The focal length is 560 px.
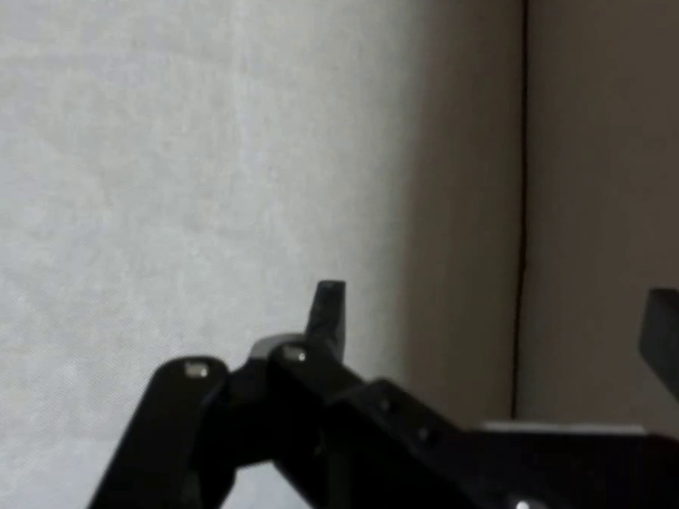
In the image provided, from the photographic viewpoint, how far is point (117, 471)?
0.086 m

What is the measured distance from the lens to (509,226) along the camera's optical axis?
1.708 feet

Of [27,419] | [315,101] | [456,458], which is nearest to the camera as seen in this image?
[456,458]

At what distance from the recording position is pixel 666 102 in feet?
1.314

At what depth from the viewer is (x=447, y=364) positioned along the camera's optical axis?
488mm

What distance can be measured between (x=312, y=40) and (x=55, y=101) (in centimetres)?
20.3

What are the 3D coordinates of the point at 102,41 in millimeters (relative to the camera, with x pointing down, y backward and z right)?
(-156, -420, -172)

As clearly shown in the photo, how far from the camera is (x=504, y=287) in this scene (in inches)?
20.14

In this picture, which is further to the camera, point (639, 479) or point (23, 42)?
point (23, 42)

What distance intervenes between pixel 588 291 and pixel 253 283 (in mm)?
272

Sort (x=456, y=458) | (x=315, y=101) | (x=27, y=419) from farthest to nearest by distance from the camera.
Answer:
(x=315, y=101), (x=27, y=419), (x=456, y=458)

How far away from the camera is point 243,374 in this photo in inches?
4.71

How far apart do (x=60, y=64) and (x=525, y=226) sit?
1.342ft

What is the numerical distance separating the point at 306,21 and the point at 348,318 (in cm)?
25.3

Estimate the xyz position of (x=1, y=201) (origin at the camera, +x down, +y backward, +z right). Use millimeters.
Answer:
(-36, -392, -227)

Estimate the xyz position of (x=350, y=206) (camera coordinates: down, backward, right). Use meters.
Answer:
(-0.041, -0.474, 0.010)

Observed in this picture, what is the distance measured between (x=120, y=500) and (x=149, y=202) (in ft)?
1.202

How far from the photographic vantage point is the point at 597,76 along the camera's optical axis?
0.462m

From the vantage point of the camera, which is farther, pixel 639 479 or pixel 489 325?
pixel 489 325

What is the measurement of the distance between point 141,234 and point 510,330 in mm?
328

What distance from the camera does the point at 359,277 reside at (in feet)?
1.544

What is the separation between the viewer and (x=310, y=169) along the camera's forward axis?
1.527ft

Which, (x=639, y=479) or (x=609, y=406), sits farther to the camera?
(x=609, y=406)
